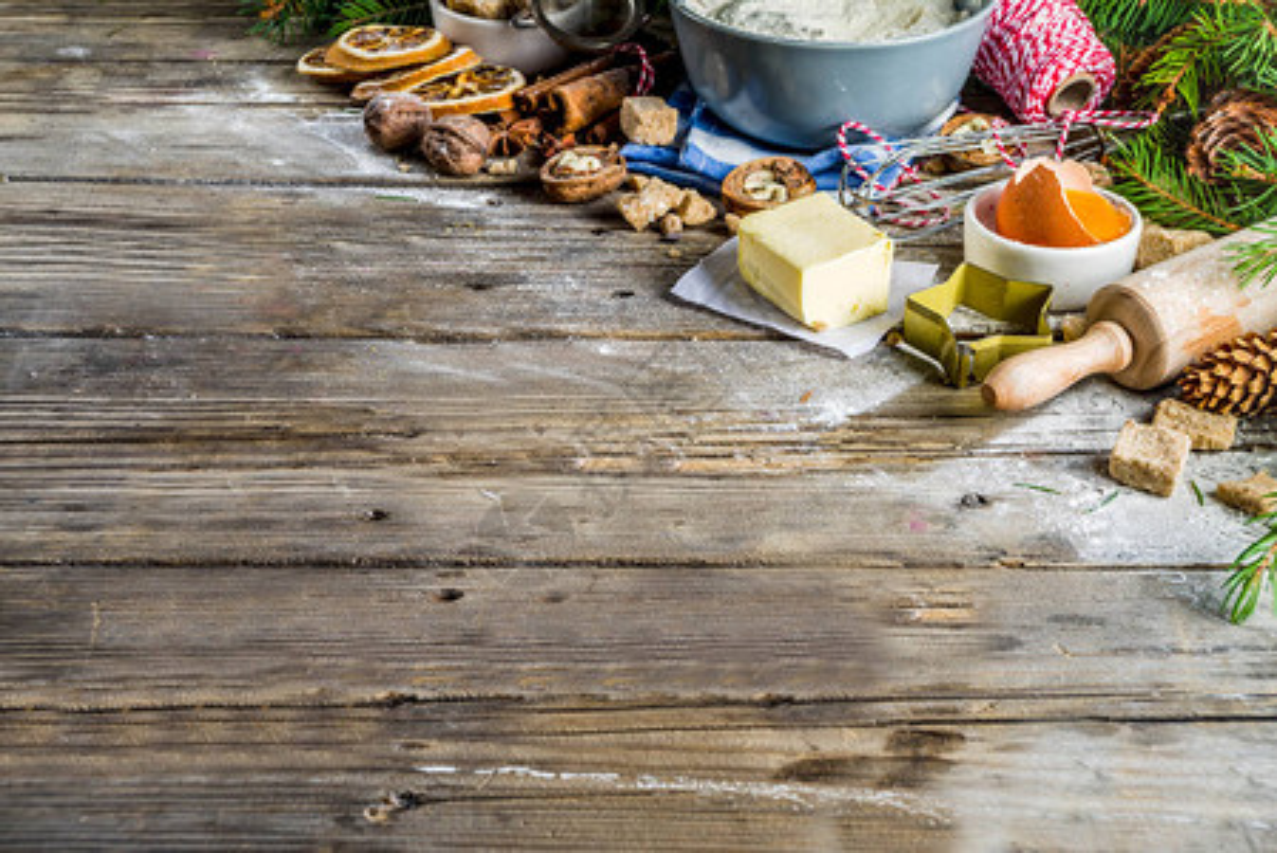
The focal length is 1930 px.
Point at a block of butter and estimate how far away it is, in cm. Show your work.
Pixel: (817, 263)
Edges: (740, 231), (888, 291)
Span in pixels = sqrt((888 - 740)^2 + (291 - 231)^2) = 160 px
True span: about 7.2 cm
Depth = focal length * true span / span in pixels = 1930 * 7.2 / 160 = 86.8 cm
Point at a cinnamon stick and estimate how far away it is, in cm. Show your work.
Pixel: (561, 78)
Edges: (519, 103), (615, 58)
Span in pixels = sqrt((615 - 519)^2 + (103 - 58)^2) = 106 px
True span: about 5.9 cm
Depth = focal length * true span / span in pixels = 1930 * 5.9 / 106 = 107.4 cm
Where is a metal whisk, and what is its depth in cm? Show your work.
Pixel: (954, 189)
Edges: (846, 206), (1102, 132)
Span in pixels = sqrt((1102 - 846)^2 + (206 - 132)^2) = 266 px
True span: about 13.5 cm
Depth = focal length * true span / span in pixels = 1930 * 13.5 / 266 = 98.0 cm
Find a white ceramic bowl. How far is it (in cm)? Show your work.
Pixel: (1050, 260)
Edges: (962, 237), (1133, 268)
Span in pixels = sqrt((1133 - 962)^2 + (268 - 237)^2) = 174 px
True span: about 7.8 cm
Depth = focal length * true span / span in pixels = 1930 * 7.8 / 174 = 86.5 cm
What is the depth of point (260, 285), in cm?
93.1
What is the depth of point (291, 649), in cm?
73.5
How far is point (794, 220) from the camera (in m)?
0.888
